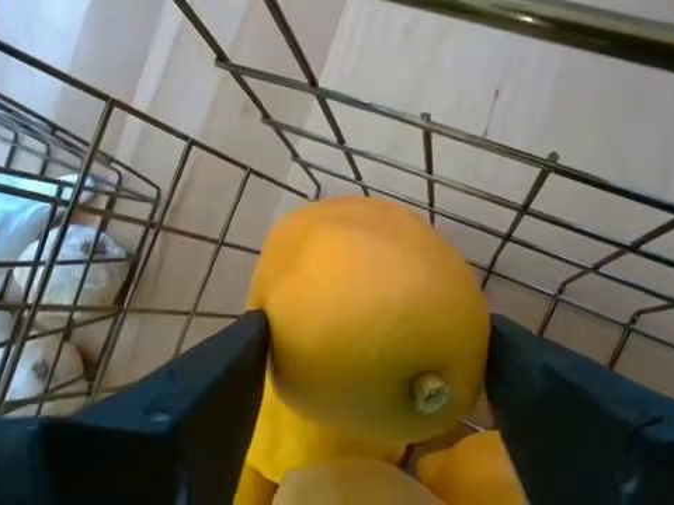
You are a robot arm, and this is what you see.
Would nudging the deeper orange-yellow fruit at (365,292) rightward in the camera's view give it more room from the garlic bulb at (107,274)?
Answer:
Yes
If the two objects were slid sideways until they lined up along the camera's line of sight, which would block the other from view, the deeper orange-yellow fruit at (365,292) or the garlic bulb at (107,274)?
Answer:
The deeper orange-yellow fruit
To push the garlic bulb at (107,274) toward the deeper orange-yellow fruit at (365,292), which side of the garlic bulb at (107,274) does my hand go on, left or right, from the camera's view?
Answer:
Left
